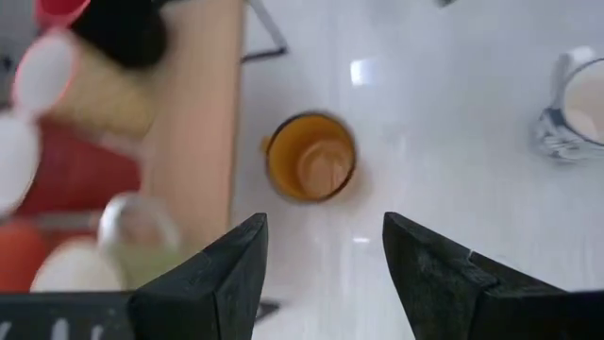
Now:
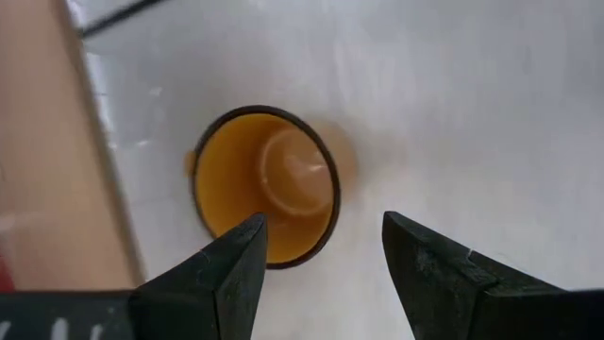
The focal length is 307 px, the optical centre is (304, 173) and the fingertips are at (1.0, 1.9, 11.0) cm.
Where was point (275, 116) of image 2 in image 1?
[326, 120]
